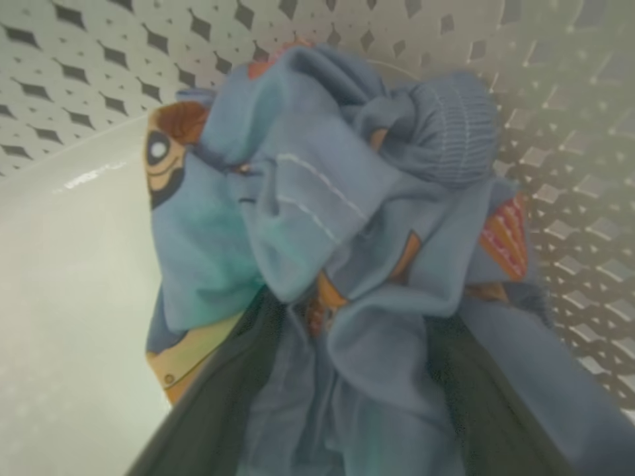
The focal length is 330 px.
1. At what distance from the camera does point (34, 246) appear? Roughly is fine. Spell it out.
One hundred twenty-nine millimetres
2. I need to know which of point (132, 285) and point (91, 136) is farther from the camera.
Point (132, 285)
3. I'd like to know which is nearer the camera: point (16, 155) or point (96, 356).
Point (16, 155)
4. How far does point (549, 172) lie from the point of view of this shot? Roughly is fine. Spell it out.
One hundred twenty-five millimetres
5. Camera distance of point (56, 326)? Roughly is fine. Spell it out.
One hundred thirty-six millimetres
